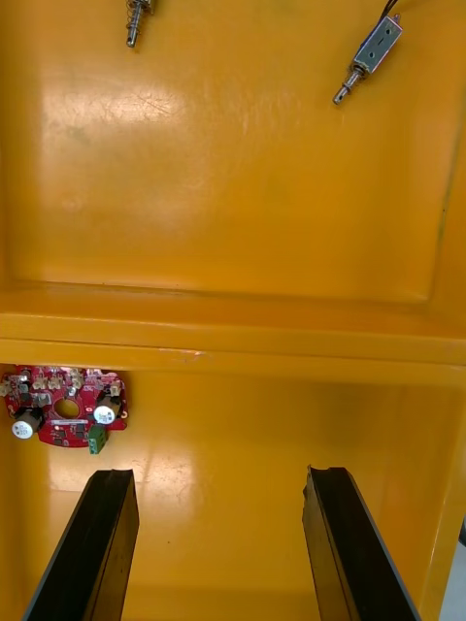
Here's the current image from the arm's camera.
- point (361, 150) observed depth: 24.9 cm.
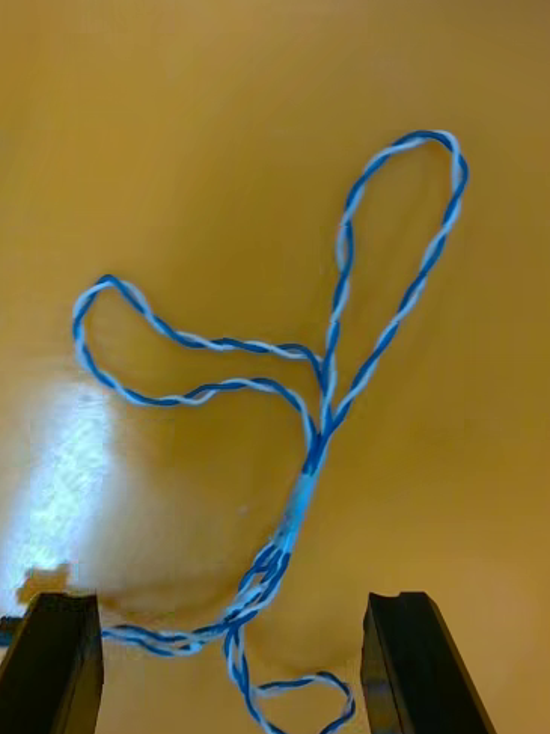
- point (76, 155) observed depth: 11.7 cm.
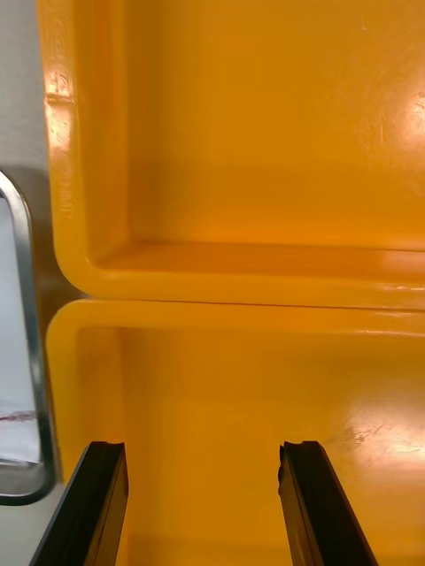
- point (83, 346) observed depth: 19.4 cm.
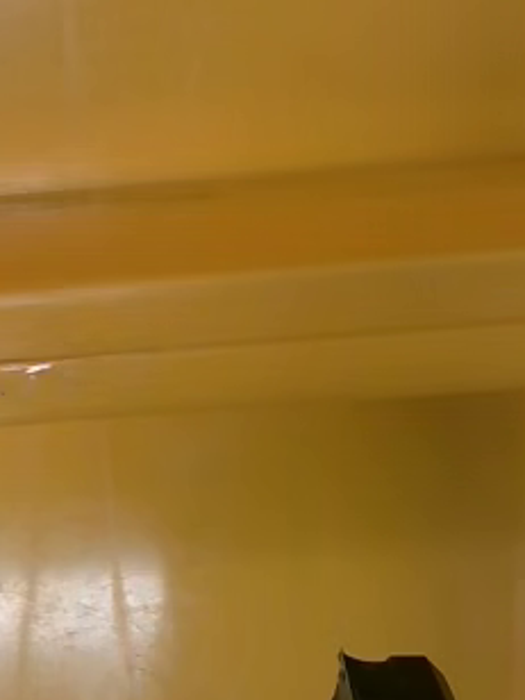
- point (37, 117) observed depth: 22.2 cm.
